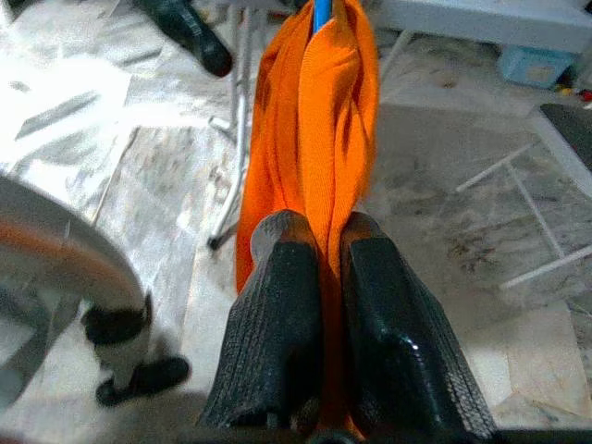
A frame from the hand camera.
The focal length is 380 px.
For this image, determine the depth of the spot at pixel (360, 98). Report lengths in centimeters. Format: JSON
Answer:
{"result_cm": 11.3}
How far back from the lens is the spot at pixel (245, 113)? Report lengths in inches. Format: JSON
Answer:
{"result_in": 41.2}
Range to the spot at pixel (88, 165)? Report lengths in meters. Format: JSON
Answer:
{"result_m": 1.230}
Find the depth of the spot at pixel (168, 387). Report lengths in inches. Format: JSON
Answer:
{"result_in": 32.2}
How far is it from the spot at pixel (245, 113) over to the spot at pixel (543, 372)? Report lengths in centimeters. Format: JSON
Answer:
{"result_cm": 103.0}
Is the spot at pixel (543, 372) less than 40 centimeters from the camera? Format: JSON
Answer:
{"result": false}
